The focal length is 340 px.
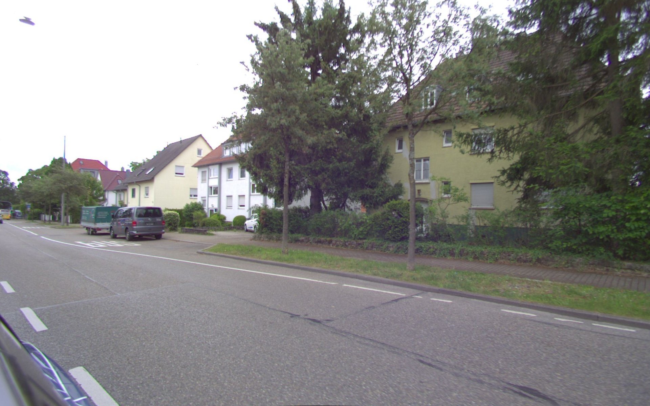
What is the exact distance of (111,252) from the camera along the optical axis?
1335 centimetres

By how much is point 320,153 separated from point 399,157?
5954mm

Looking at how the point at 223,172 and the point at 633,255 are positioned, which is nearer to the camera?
the point at 633,255

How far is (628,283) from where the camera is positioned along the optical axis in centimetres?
682

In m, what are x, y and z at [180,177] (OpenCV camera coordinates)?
(-17.99, -3.02, 43.69)

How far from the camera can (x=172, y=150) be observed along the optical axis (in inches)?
1891

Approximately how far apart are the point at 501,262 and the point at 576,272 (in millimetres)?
1756

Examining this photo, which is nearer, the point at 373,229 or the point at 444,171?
the point at 373,229

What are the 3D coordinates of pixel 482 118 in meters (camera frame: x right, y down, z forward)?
(3.59, -1.79, 7.45)

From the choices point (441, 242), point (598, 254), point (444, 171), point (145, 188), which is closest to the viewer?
point (598, 254)

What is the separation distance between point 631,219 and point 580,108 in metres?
3.49

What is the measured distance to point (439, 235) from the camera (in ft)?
36.9

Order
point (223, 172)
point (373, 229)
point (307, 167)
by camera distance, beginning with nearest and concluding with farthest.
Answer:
point (373, 229)
point (307, 167)
point (223, 172)

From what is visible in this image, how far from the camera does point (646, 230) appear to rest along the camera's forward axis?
747 centimetres

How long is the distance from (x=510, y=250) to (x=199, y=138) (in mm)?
43081

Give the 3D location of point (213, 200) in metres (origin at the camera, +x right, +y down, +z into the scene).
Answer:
(-11.22, -0.11, 35.49)

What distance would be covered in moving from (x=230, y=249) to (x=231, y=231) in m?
13.3

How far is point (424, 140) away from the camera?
19.9m

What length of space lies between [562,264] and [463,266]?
7.65ft

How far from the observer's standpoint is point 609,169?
8.15 meters

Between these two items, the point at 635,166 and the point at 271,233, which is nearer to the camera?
the point at 635,166

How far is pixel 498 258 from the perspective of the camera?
951 cm

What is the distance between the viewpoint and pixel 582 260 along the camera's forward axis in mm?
8279
